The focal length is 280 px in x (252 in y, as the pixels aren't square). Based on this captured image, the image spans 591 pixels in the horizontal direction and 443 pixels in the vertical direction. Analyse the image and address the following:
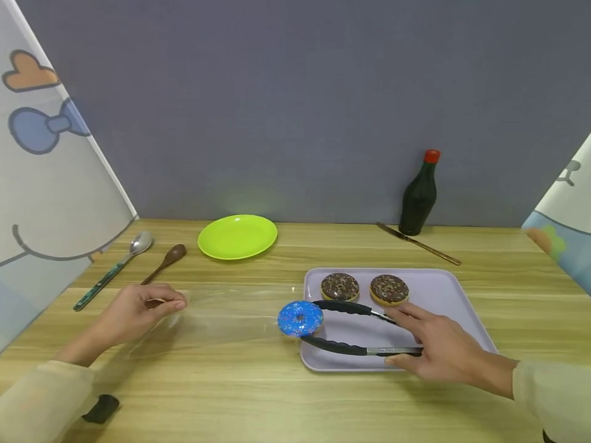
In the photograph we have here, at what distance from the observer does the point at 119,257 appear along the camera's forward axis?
0.624m

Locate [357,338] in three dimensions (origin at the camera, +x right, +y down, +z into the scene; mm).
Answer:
(99, 208, 437)

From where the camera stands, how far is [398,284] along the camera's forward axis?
0.490 m

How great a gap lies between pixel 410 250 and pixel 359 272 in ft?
0.488

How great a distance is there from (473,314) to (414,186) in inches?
12.20

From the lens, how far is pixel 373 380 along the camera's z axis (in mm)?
385

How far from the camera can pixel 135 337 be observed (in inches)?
15.45

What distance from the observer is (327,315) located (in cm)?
51.7

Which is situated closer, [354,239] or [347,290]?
[347,290]

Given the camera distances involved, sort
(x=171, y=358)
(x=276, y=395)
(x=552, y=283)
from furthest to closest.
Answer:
(x=552, y=283)
(x=171, y=358)
(x=276, y=395)

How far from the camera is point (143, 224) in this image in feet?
2.420

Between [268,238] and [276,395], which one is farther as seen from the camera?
[268,238]

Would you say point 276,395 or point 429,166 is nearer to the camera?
point 276,395

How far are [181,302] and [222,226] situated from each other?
23.1 centimetres

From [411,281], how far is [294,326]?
26.1 cm

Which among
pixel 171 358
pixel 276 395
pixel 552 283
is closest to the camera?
pixel 276 395

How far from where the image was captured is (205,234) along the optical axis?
0.637 metres

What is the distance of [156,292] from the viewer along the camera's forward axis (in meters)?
0.426

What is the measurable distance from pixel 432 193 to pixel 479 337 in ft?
1.084

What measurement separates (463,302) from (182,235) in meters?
0.624

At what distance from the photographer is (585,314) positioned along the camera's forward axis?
449 millimetres

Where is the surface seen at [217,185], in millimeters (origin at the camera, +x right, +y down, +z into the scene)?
(-234, -122, 874)

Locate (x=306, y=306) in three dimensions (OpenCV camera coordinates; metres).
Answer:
(0.018, 0.146, 0.430)
